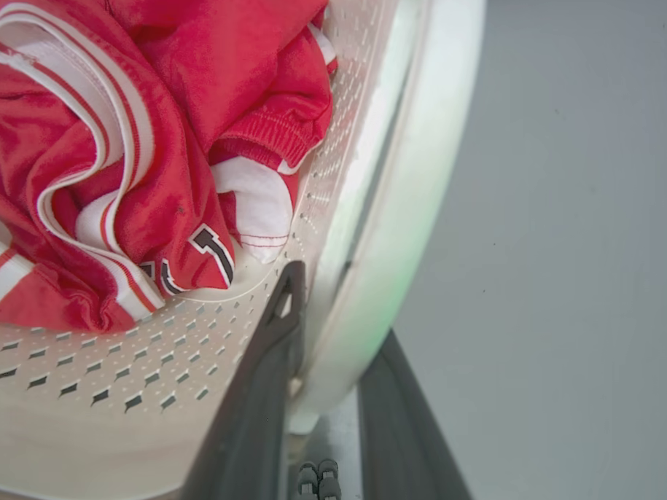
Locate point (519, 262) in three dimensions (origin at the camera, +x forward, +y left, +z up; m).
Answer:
(0.424, -0.216, -0.015)

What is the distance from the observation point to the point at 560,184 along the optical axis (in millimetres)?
426

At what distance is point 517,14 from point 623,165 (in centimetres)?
21.5

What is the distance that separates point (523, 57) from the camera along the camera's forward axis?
1.365ft

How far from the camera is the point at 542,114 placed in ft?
1.380

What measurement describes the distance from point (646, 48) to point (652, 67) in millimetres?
24

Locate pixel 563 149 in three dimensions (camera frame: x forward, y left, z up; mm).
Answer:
(424, -268, 117)

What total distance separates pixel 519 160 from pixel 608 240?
0.145 meters

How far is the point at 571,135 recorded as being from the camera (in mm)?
424

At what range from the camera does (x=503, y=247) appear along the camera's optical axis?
16.66 inches

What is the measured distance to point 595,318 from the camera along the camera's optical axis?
1.414 ft

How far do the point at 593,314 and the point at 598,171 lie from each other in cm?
16.9

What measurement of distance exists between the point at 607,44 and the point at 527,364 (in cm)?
38.6

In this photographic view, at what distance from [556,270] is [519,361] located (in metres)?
0.115

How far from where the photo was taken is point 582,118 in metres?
0.423

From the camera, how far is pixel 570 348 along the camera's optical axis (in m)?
0.426

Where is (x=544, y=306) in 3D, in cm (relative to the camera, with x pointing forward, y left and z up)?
(42.4, -24.5, -6.6)

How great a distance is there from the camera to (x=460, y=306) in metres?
0.406
